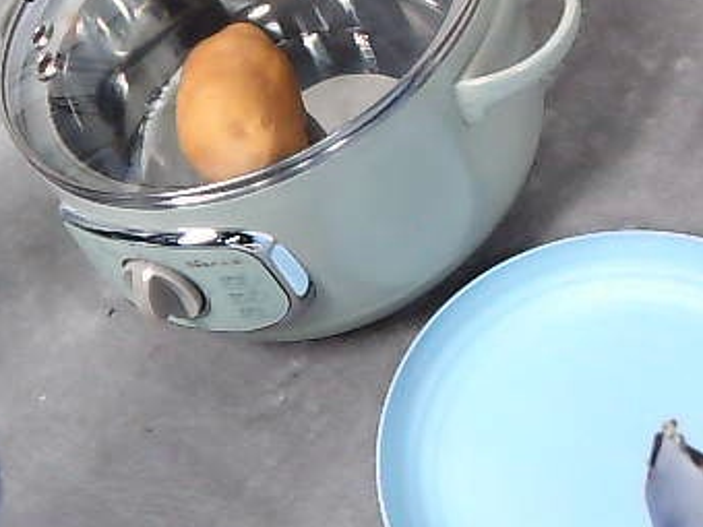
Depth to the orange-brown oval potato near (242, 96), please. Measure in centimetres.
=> 44.0
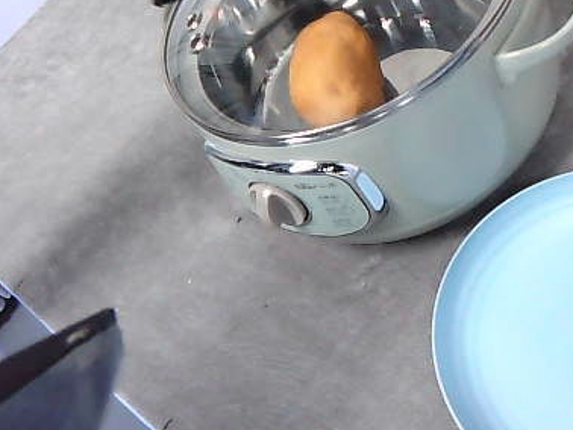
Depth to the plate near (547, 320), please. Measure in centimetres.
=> 39.0
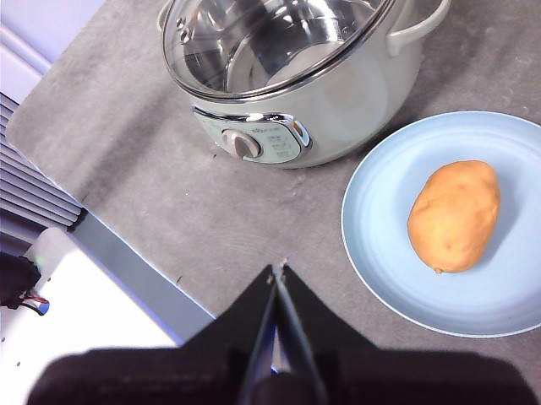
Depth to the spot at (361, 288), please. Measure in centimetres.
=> 35.2
